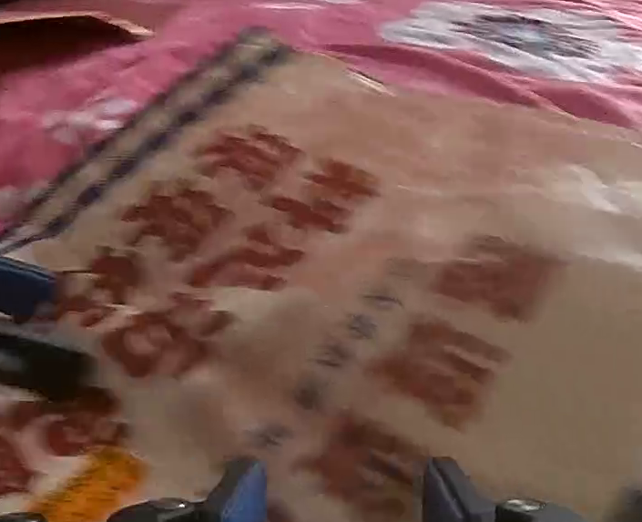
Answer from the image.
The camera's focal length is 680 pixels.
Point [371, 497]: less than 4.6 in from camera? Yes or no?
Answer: No.
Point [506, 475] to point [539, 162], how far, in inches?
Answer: From point [506, 475] to point [539, 162] it is 5.1 in.
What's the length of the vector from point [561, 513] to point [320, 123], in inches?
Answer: Point [561, 513] and point [320, 123] are 8.3 in apart.
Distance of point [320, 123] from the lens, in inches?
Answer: The camera is separated from point [320, 123] by 10.8 in.
